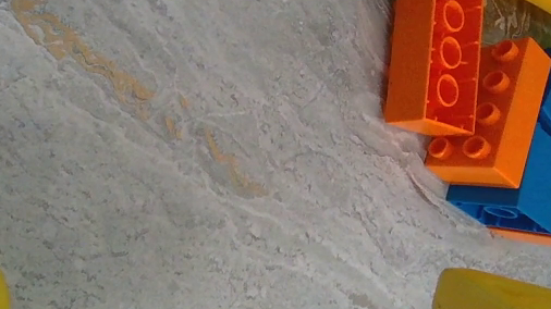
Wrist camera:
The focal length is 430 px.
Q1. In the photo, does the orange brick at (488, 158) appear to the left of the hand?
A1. nope

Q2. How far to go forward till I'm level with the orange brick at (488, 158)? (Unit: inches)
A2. approximately 3.2 inches

